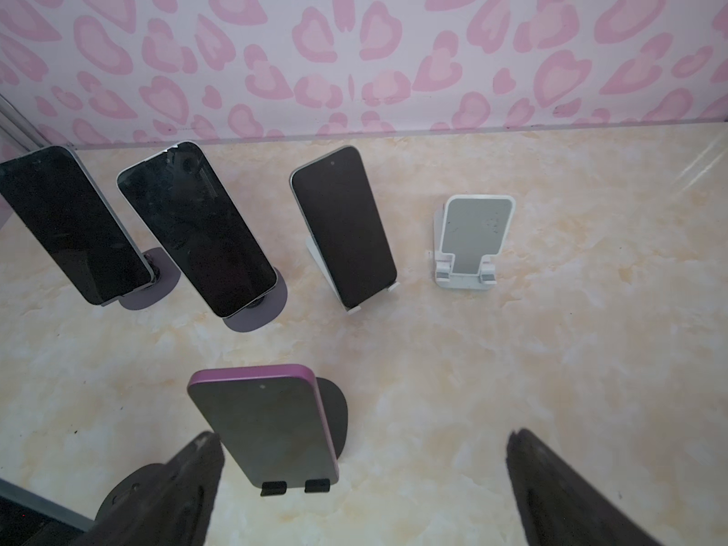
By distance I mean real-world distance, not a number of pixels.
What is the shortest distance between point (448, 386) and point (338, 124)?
16.76 inches

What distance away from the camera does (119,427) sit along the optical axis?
31.2cm

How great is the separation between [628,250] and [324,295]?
37.0 cm

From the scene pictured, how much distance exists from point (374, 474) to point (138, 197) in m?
0.30

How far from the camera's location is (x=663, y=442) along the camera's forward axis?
27.6 centimetres

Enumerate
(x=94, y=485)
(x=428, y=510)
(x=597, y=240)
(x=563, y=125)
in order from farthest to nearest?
(x=563, y=125) → (x=597, y=240) → (x=94, y=485) → (x=428, y=510)

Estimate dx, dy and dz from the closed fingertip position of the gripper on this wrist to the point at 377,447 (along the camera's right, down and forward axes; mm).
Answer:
(13, 103, 195)

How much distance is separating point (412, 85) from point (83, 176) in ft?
1.40

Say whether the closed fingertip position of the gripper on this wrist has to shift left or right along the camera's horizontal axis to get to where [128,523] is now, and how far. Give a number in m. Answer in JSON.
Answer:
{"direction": "left", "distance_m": 0.047}

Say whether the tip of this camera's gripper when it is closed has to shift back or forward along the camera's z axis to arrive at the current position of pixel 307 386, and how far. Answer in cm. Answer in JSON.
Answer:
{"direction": "forward", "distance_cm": 7.4}

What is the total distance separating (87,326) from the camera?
0.37 m

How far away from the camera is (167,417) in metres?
0.32

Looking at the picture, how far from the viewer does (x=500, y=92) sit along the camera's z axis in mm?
471

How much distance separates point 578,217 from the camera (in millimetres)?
398

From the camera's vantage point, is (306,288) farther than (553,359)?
Yes

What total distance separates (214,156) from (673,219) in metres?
0.66

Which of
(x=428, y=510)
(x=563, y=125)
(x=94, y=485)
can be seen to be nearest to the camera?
(x=428, y=510)

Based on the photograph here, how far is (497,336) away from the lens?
33.2 centimetres

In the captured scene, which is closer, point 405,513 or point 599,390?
point 405,513

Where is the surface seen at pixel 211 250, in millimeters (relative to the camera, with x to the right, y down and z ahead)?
(-143, -20, 285)

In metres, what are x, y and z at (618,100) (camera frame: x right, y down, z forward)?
(0.389, -0.246, 0.472)

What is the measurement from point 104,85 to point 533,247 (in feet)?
2.23

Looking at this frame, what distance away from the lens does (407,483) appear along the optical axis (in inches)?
10.78

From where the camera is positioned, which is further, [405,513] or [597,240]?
[597,240]

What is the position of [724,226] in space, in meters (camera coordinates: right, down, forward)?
(0.440, -0.053, 0.377)

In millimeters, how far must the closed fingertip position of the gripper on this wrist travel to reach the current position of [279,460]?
163

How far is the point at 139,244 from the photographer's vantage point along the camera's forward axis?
42.6cm
